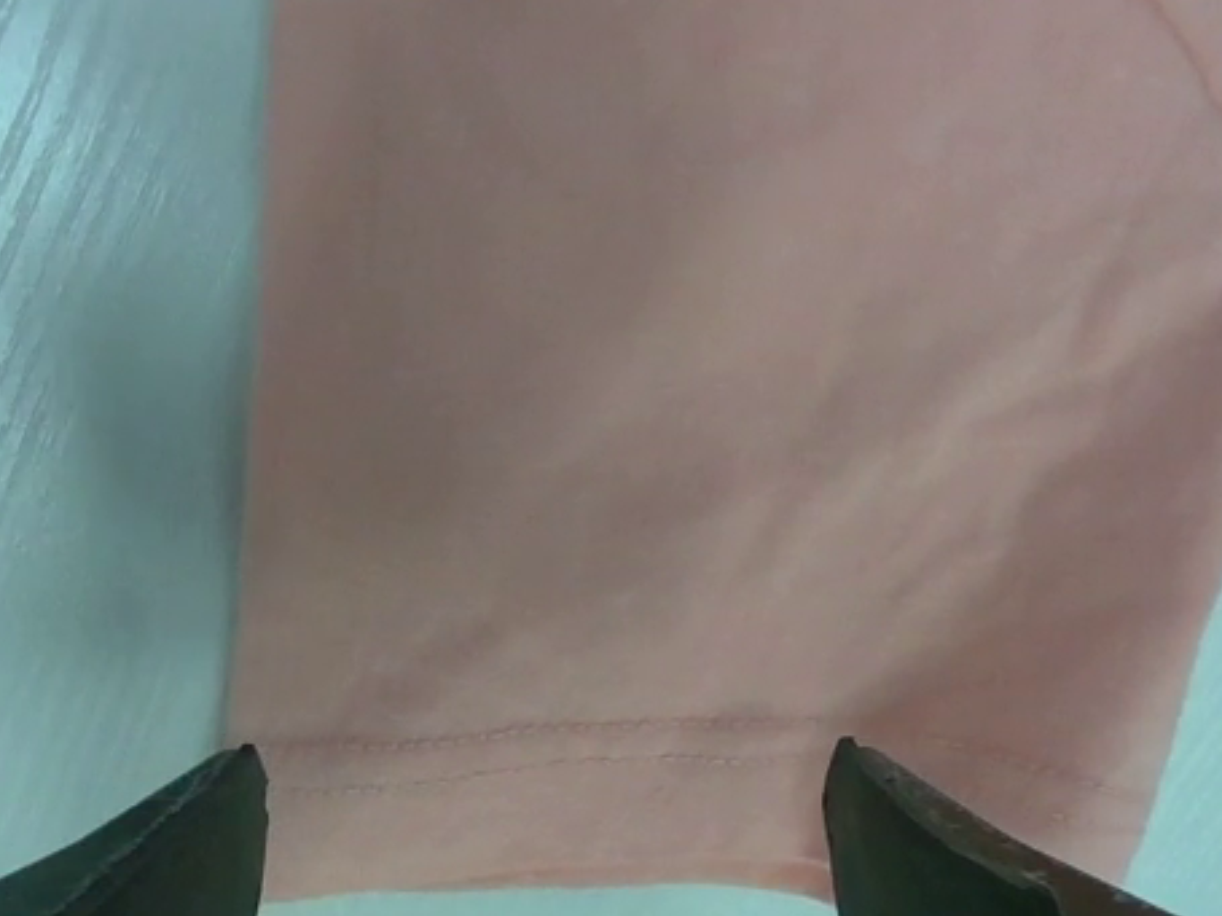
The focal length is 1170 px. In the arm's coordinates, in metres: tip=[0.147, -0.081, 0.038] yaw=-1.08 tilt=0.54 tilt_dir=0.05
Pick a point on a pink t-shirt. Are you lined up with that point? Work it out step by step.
Pink t-shirt: at (847, 315)
Spot straight below the gripper: (492, 674)
Gap right in the image ≈ 0.053 m
Gap up in the image ≈ 0.052 m
Image right, in the arm's axes = (cos(yaw), sin(yaw)) = (cos(-1.08), sin(-1.08)) = (0.471, -0.882)
Image up, in the arm's axes = (-sin(yaw), cos(yaw)) = (0.882, 0.471)
Move = gap right × image right + gap up × image up = 0.053 × (0.471, -0.882) + 0.052 × (0.882, 0.471) = (0.071, -0.022) m
Goal = tip + move = (0.147, -0.081) + (0.071, -0.022) = (0.218, -0.103) m
Distance to move = √(0.071² + (-0.022)²) = 0.074 m
Lined up (within 0.02 m)? 0.074 ≥ 0.02, so no
